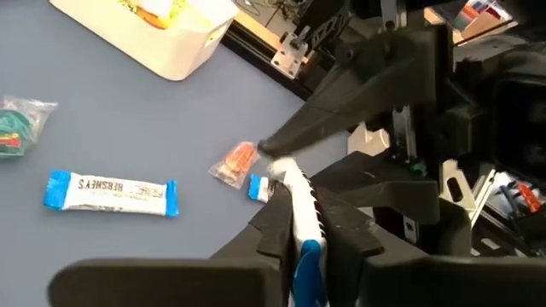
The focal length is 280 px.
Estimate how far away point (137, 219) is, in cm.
22.6
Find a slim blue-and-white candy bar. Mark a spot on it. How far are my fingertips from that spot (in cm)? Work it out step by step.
Where the fingertips would meet: pixel (300, 204), depth ~ 11.0 cm
Slim blue-and-white candy bar: pixel (77, 192), depth ~ 20.3 cm
Ahead = object depth - fingertip depth = 20.3 - 11.0 = 9.3 cm
Right of the fingertips ~ -15.7 cm
Down from the fingertips ~ 0.8 cm
Straight-line distance = sqrt(ahead**2 + right**2 + down**2) = sqrt(9.3**2 + (-15.7)**2 + 0.8**2) = 18.3 cm
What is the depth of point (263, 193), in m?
0.306
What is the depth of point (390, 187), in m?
0.138
